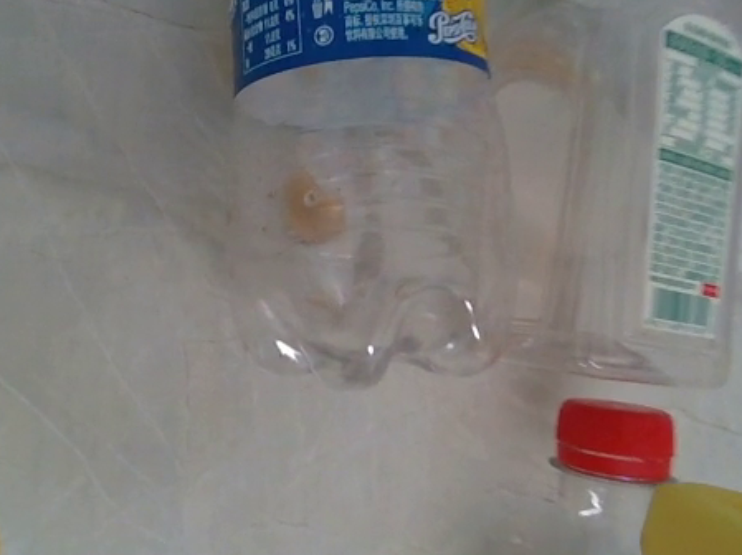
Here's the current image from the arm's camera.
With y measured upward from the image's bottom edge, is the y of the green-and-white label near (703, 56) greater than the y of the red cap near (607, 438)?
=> yes
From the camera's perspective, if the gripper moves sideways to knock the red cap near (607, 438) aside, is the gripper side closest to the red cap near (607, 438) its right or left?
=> right
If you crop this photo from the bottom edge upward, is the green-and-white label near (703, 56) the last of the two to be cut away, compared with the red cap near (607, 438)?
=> yes
